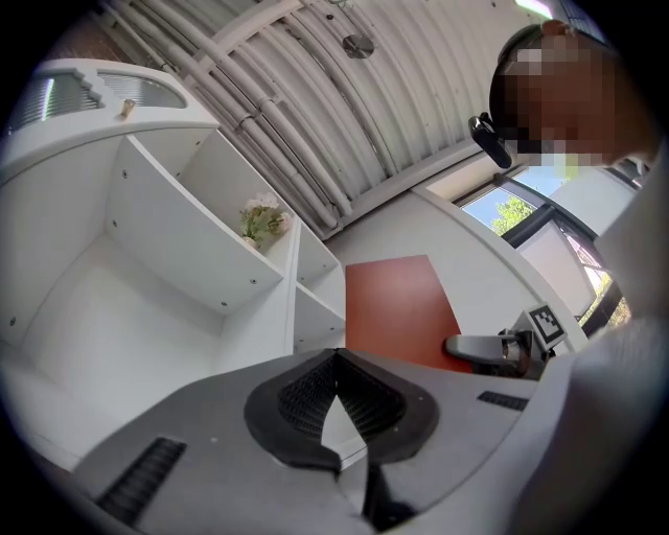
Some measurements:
[INFO] which farther the book at (397, 312) or the point at (455, 240): the point at (455, 240)
[INFO] distance from camera to the point at (232, 273): 27 cm
[INFO] the point at (321, 222) depth: 131 cm
[INFO] distance camera to the point at (234, 351): 26 cm
[INFO] the point at (383, 167) z-depth: 143 cm
[INFO] proximity winner the point at (256, 158) vs the point at (342, 152): the point at (256, 158)
